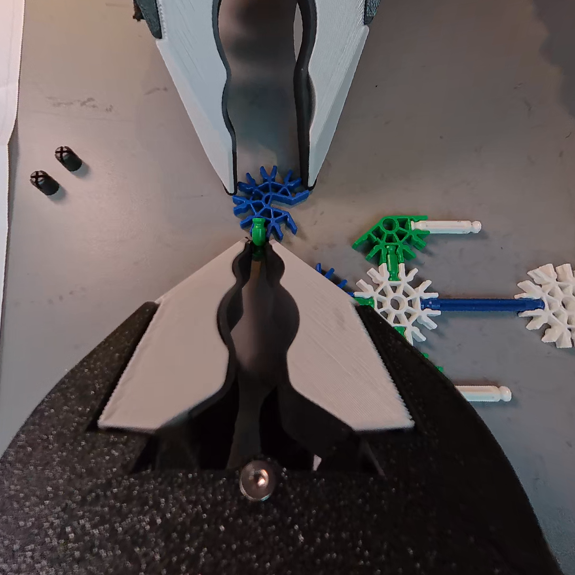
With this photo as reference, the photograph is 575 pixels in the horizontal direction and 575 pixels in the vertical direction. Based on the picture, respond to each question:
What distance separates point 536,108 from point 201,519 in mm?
241

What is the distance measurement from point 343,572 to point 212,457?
0.330 ft

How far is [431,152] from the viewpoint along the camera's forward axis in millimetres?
173

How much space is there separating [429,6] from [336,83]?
0.130 metres

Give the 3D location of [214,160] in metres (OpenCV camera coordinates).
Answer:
(-0.034, -0.058, 0.140)

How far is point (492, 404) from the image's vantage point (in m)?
0.146

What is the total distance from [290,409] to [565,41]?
26.5 centimetres

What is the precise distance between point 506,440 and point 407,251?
88 mm

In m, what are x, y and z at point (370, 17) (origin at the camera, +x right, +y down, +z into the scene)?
(0.030, -0.100, 0.117)

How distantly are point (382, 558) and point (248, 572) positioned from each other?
0.018 m

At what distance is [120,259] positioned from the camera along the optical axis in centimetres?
14.8

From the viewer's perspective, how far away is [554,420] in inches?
5.77

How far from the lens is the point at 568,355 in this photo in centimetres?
15.4

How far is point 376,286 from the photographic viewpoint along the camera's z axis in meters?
0.154

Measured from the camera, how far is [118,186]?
0.156m

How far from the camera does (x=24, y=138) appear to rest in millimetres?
157

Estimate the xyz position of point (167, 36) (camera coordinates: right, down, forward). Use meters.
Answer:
(-0.043, -0.090, 0.108)

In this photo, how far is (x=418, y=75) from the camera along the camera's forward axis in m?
0.184
